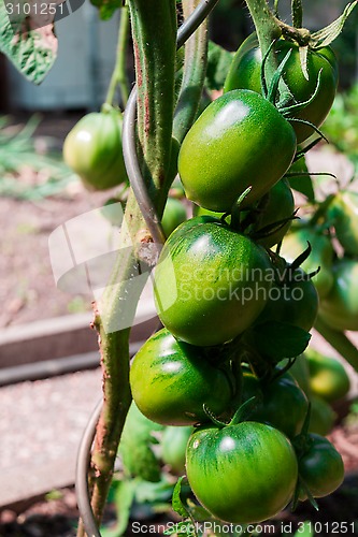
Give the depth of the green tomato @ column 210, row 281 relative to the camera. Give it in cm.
Approx. 51.2 cm.
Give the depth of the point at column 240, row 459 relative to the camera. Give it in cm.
Approx. 52.2 cm.
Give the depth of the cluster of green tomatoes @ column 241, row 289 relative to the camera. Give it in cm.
Approx. 51.0 cm.
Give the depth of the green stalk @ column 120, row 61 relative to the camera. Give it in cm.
Approx. 86.7 cm.
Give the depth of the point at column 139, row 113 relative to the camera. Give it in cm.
Approx. 54.8 cm.
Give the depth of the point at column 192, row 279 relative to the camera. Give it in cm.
Approx. 51.5 cm.
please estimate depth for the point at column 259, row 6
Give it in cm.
Approx. 52.7 cm.
